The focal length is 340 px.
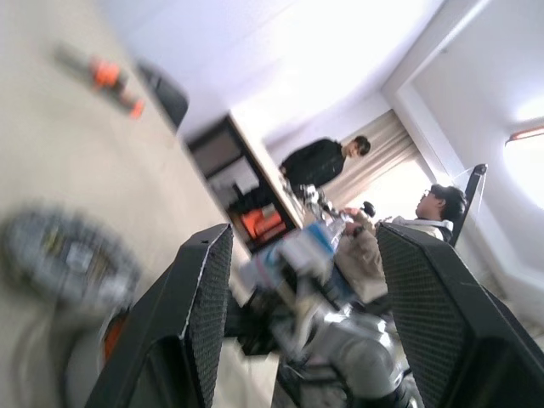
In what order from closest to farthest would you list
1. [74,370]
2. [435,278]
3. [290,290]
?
[435,278], [74,370], [290,290]

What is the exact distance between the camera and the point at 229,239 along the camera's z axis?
104mm

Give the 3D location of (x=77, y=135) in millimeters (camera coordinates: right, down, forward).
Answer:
(-197, -77, 342)

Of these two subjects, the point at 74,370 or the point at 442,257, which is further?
the point at 74,370

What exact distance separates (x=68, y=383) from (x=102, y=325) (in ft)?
0.108

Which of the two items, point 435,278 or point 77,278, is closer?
point 435,278

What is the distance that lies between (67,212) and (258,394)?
29.9 cm

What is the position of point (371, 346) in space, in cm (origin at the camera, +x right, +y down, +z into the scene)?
(10.9, 14.5, 34.9)

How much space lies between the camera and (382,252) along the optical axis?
0.104 metres

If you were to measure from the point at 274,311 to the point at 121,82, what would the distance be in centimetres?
41.7

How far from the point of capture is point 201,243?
0.267 ft

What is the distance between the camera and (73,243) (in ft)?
0.757

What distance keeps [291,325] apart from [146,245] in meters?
0.172

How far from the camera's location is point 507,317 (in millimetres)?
61

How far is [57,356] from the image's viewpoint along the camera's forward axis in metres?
0.189

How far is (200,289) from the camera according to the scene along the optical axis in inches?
2.74

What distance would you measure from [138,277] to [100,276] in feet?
0.095

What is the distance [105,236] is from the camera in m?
0.260

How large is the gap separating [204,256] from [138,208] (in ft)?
1.064

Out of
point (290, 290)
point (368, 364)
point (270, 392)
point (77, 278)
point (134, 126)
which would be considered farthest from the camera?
point (134, 126)

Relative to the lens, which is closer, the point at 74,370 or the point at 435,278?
the point at 435,278

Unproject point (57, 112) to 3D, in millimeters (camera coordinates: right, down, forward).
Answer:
(-211, -98, 330)

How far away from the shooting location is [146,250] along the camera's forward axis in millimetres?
342
